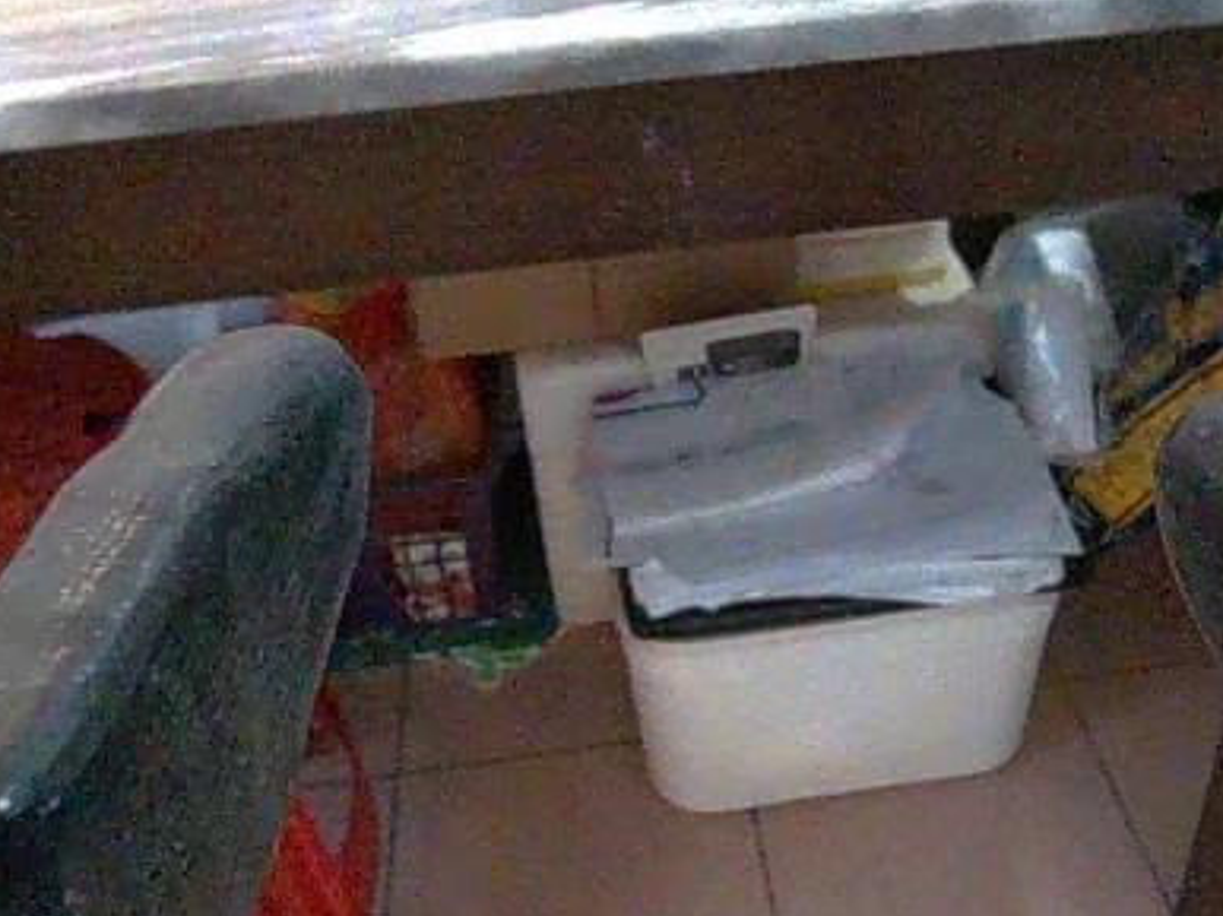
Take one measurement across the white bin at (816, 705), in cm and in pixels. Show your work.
Real span ≈ 30.0 cm
Opposite edges: (638, 717), (1030, 691)
Apparent span = sqrt((1030 - 638)^2 + (717 - 691)^2) = 393 px
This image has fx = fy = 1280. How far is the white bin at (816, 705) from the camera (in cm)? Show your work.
Depth = focal length * real span / apparent span = 1280 * 30.0 / 393 = 97.7 cm
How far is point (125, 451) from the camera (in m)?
0.08
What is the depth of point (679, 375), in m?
1.01
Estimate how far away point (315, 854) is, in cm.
79.0
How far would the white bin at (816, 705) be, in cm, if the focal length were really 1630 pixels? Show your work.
Depth = focal length * real span / apparent span = 1630 * 30.0 / 393 = 124.4 cm
